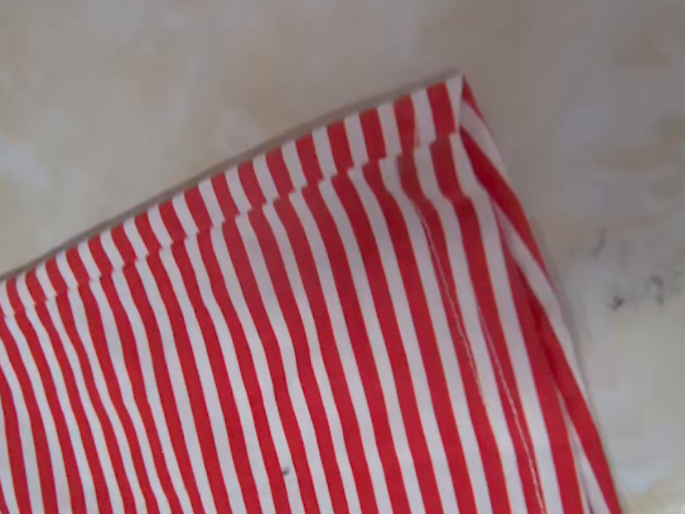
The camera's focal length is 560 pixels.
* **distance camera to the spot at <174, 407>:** 6.9in.
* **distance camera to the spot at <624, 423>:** 5.9in.
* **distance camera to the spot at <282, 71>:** 6.5in.
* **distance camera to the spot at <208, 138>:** 6.7in.
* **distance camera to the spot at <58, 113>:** 7.1in.
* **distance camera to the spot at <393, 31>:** 6.2in.
